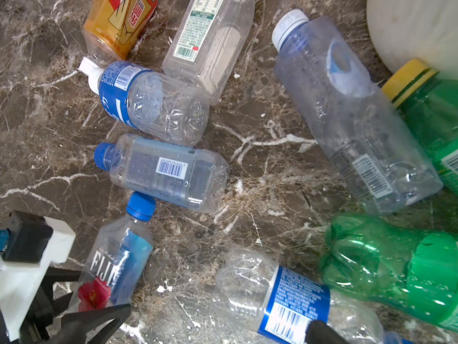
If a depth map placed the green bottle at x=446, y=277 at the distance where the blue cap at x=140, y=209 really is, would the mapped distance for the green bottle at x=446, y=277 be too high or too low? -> too high
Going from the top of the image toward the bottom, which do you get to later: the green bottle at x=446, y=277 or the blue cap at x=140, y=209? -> the green bottle
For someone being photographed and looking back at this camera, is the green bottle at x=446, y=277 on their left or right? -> left
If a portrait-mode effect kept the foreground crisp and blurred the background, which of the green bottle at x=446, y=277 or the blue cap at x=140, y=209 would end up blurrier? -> the blue cap
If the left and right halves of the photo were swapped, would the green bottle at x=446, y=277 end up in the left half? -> yes
